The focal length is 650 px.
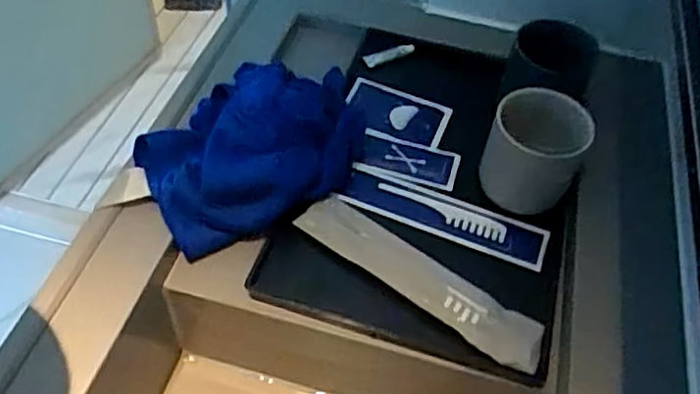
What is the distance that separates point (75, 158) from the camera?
1.575m

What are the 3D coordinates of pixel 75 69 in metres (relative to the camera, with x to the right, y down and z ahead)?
(-0.729, -0.339, 1.716)

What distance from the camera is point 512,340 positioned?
493mm

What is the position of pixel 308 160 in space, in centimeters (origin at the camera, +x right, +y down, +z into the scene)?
(-3.5, -3.1, 55.1)

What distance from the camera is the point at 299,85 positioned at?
0.574 meters

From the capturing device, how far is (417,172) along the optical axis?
0.603 meters

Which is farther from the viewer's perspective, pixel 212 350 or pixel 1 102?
pixel 1 102

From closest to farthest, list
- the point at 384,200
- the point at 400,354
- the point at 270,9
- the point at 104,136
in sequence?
the point at 400,354 → the point at 384,200 → the point at 270,9 → the point at 104,136

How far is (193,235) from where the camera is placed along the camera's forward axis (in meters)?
0.529

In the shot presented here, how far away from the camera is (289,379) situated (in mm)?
594

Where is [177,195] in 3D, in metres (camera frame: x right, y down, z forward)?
(-0.137, -0.001, 0.517)

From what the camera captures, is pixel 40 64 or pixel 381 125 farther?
pixel 40 64

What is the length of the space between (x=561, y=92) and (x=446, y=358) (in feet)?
0.795

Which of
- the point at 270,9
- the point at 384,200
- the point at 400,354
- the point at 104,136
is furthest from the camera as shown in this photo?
the point at 104,136

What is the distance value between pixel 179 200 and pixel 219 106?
98mm

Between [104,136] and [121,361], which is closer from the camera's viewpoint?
[121,361]

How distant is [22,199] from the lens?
4.742ft

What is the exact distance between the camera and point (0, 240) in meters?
1.398

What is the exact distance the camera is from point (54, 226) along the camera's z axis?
143.1 centimetres

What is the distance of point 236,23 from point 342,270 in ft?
1.112

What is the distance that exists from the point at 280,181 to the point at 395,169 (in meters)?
0.119

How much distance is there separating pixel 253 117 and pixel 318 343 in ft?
0.639

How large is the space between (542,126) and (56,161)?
1310 mm
